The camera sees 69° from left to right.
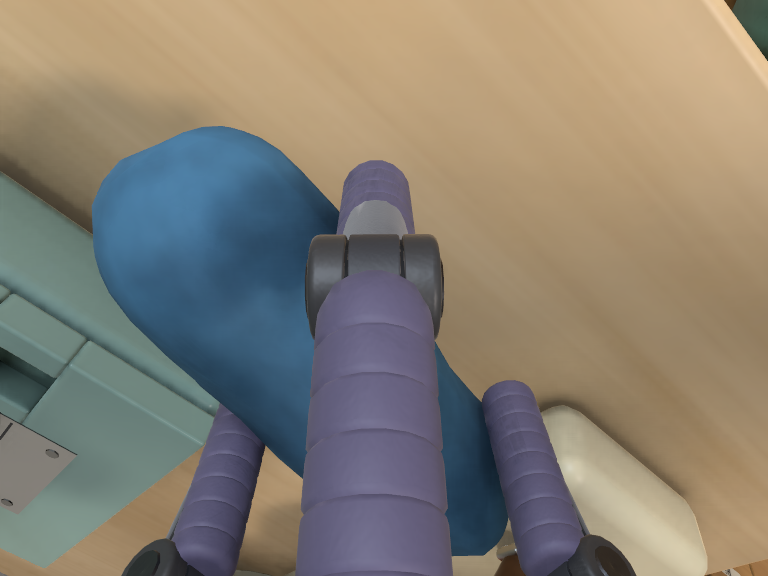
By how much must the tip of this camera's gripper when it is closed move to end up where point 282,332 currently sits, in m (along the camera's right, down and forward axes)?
(-0.017, -0.010, -0.029)

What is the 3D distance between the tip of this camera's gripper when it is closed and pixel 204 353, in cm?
4.2

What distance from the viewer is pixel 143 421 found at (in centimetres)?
21.5

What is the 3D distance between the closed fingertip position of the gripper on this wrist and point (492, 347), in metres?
0.131

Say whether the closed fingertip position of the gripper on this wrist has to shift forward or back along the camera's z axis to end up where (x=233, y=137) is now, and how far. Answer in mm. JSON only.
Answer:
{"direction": "back", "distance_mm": 27}

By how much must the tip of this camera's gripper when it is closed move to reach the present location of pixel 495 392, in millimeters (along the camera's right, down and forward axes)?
(30, 9, 12)

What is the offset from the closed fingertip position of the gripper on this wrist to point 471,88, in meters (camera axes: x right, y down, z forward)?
(0.030, -0.083, 0.053)

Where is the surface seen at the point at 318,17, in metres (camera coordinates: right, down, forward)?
(-0.021, -0.085, 0.178)

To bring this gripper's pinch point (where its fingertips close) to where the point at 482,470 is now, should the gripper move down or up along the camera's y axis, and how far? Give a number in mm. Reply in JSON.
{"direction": "down", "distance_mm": 26}

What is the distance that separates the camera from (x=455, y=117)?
0.627 ft

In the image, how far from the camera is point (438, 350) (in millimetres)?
139

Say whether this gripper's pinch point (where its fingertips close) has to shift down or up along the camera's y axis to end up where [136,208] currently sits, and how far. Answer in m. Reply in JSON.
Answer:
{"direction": "up", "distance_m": 0.031}

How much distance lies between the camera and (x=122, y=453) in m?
0.231

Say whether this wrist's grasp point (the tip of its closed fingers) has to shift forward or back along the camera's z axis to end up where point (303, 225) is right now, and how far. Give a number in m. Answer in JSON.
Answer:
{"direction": "back", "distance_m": 0.027}

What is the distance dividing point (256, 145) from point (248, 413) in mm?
55

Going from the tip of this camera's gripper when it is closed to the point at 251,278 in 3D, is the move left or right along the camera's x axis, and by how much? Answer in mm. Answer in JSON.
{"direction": "left", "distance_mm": 21}

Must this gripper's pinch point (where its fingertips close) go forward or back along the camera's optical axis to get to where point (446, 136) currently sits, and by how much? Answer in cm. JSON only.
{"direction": "forward", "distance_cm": 6.4}

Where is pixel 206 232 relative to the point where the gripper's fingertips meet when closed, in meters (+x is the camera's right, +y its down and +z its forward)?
(-0.028, -0.027, -0.039)

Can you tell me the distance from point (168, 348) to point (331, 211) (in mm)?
42

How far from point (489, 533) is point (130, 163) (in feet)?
0.380
